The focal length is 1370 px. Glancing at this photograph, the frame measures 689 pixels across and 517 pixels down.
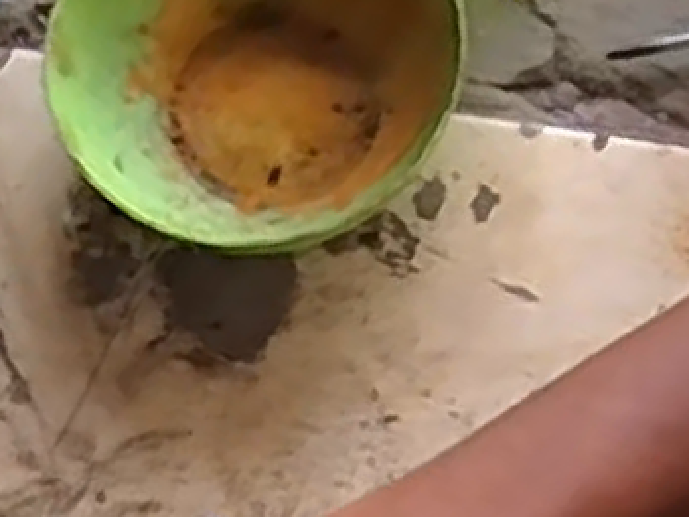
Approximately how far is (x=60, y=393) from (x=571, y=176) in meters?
0.276

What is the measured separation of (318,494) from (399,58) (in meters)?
0.223

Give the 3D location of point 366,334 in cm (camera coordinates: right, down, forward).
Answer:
(1.1, 3.8, 67.4)

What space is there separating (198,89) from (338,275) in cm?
12.5

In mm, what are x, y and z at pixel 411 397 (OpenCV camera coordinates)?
(33, 68, 664)

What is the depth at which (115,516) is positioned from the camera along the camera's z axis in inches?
26.07

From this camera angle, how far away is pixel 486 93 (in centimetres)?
70.9

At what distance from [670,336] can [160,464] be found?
35.4 centimetres

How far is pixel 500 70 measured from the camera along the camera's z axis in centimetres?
71.4

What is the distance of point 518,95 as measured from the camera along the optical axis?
710mm

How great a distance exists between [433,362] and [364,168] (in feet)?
0.348

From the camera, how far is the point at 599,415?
14.24 inches

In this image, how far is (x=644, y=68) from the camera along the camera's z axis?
69.9 centimetres

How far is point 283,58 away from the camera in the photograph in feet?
2.431

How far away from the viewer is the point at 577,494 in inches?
13.74

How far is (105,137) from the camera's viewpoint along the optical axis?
0.684m

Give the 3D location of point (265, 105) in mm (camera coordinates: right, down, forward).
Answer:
(-40, -78, 716)

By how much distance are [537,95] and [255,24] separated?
15.5 cm
